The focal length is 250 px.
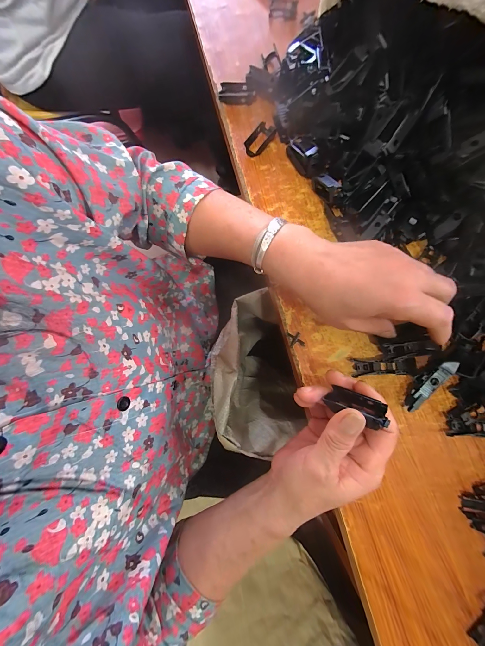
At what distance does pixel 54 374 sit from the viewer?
180 mm

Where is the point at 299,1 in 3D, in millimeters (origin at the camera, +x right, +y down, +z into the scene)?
(82, -465, 363)

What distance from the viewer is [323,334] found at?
0.947ft

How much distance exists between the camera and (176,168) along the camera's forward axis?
0.255 m

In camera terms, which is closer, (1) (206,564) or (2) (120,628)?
(2) (120,628)

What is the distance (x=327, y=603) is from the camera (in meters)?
0.569

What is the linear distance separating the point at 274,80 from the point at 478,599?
0.622 m

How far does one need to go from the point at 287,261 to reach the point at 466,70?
0.237m

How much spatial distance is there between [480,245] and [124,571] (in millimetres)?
449

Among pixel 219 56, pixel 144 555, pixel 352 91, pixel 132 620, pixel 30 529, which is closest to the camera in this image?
pixel 30 529

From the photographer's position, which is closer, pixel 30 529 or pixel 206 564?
pixel 30 529

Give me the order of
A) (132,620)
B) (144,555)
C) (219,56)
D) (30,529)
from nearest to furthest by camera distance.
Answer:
(30,529), (132,620), (144,555), (219,56)

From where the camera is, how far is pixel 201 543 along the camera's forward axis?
25.6cm

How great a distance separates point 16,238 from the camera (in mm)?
164

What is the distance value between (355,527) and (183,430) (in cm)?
22.0

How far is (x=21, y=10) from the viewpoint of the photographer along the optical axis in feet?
1.376

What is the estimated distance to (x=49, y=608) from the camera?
6.02 inches

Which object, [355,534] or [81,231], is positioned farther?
[355,534]

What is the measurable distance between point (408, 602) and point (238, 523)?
0.180 m

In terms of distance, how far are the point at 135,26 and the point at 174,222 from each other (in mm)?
556

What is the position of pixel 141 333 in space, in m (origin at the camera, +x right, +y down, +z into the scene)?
(-0.101, 0.010, 0.251)

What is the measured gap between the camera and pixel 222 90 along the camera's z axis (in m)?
0.342

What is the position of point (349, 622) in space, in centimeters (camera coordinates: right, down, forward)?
(23.9, 66.9, 56.2)
